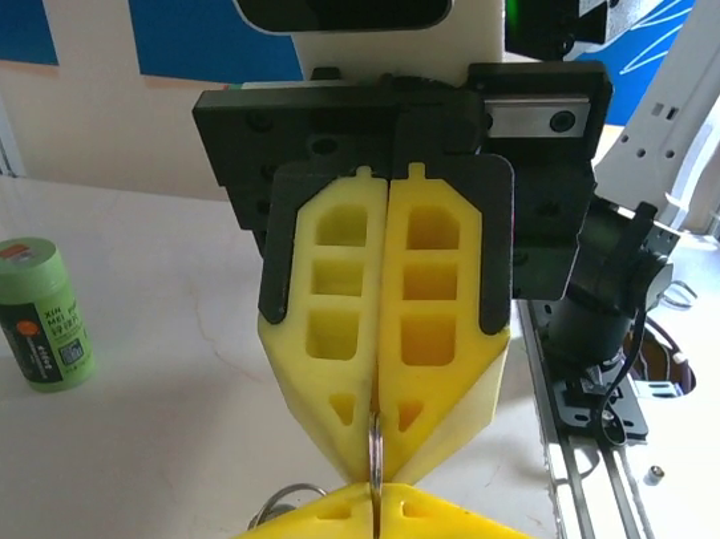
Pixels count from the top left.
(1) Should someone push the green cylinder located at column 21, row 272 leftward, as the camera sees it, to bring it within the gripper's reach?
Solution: no
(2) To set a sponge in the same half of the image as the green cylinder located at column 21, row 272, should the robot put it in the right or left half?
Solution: left
